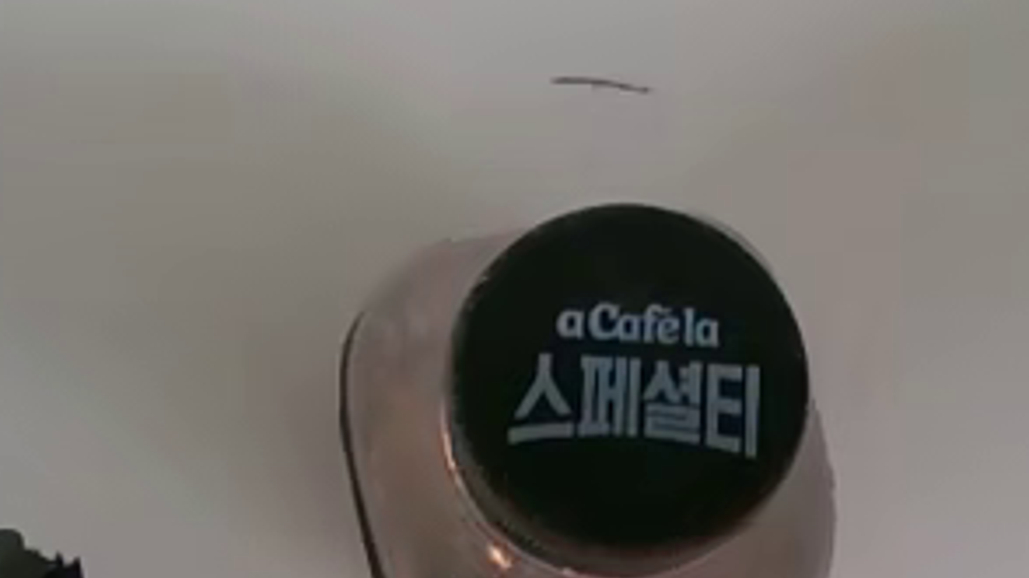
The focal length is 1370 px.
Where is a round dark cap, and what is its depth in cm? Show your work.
Position in the image: (631, 359)
Edge pixels: (453, 381), (806, 381)
Size in the image = 806 - 453 = 353 px
Actual size: about 3.8 cm
Depth = focal length * actual size / size in the image = 1370 * 3.8 / 353 = 14.7 cm
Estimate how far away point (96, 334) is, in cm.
29.7
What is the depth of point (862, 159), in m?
0.330
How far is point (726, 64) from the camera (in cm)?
32.8
